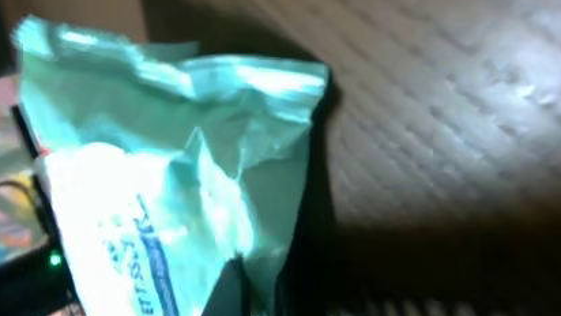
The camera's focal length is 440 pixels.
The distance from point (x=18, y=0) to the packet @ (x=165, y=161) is 27.5 cm.
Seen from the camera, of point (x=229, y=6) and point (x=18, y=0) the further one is point (x=18, y=0).
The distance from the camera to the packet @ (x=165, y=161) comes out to 8.9 cm.
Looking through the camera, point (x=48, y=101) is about 10.0 cm away.
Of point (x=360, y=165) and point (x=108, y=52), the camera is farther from point (x=108, y=52).
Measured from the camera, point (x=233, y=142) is 8.1 cm away.
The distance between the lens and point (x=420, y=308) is 7.1 cm.
